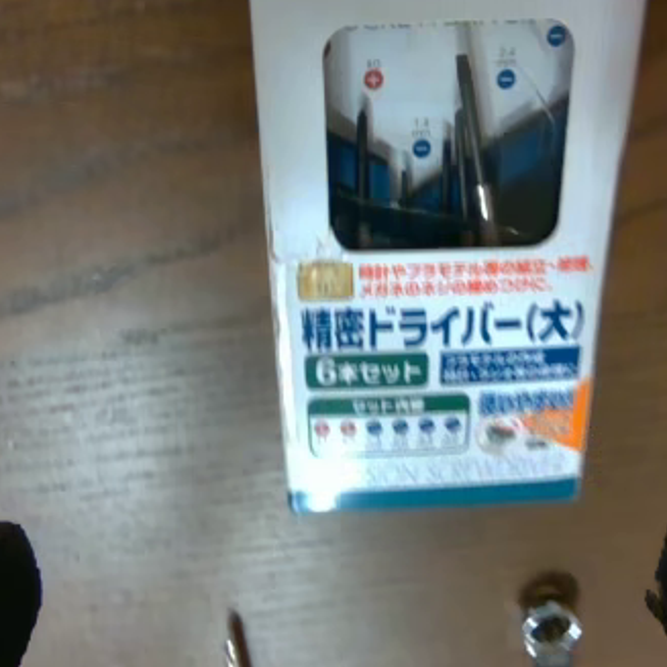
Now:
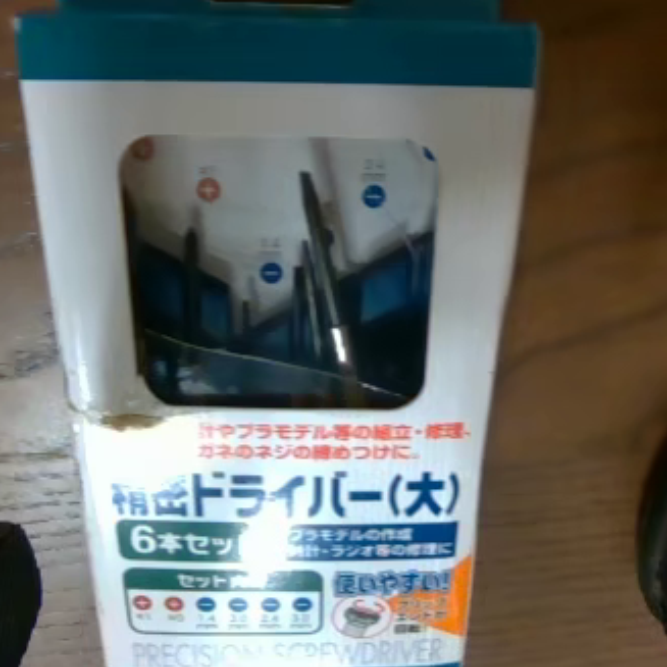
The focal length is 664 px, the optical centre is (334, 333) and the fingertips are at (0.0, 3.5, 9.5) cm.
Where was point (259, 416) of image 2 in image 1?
[425, 257]
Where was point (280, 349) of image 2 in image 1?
[434, 207]
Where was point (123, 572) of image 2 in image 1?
[307, 402]
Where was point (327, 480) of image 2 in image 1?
[477, 310]
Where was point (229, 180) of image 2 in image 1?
[390, 71]
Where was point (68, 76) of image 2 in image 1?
out of view
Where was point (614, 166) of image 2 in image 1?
out of view
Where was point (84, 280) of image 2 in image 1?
[292, 149]
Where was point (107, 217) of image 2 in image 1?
[312, 98]
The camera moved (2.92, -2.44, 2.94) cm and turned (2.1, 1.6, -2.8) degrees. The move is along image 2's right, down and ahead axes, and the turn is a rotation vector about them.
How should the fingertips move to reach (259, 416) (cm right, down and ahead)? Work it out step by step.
Match in image 1: (425, 257)
Lens distortion: small
With the camera's turn undone = (425, 257) rotated by (-2.1, -1.6, 2.8) degrees = (409, 286)
Shift in x = 409 − 259 = 150 px
Pixels from centre = 409 − 334 = 75 px
Depth = (focal length × move right − pixels from centre × move ahead) ÷ shift = (664 × 2.92 − 75 × 2.94) ÷ 150 = (1938.88 − 220.5) ÷ 150 = 1718.38 ÷ 150 = 11.5 cm
Right of the camera = (x − centre x) × depth ÷ focal length = (259 − 334) × 11.5 ÷ 664 = -1.3 cm
Down from the camera = (y − centre y) × depth ÷ focal length = (416 − 333) × 11.5 ÷ 664 = 1.4 cm
Offset = (right, down, depth) − fingertips = (-1.3, 1.4, 11.5) − (0.0, 3.5, 9.5) = (-1.3, -2.1, 2.0) cm
Between the fingers? no
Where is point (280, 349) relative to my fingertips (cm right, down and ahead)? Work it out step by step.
Match in image 1: (434, 207)
Lens distortion: small
With the camera's turn undone = (434, 207) rotated by (-2.1, -1.6, 2.8) degrees = (420, 237)
Shift in x = 420 − 280 = 140 px
Pixels from centre = 420 − 334 = 86 px
Depth = (focal length × move right − pixels from centre × move ahead) ÷ shift = (664 × 2.92 − 86 × 2.94) ÷ 140 = (1938.88 − 252.84) ÷ 140 = 1686.04 ÷ 140 = 12.0 cm
Right of the camera = (x − centre x) × depth ÷ focal length = (280 − 334) × 12.0 ÷ 664 = -1.0 cm
Down from the camera = (y − centre y) × depth ÷ focal length = (349 − 333) × 12.0 ÷ 664 = 0.3 cm
Offset = (right, down, depth) − fingertips = (-1.0, 0.3, 12.0) − (0.0, 3.5, 9.5) = (-1.0, -3.2, 2.5) cm
Between the fingers? no
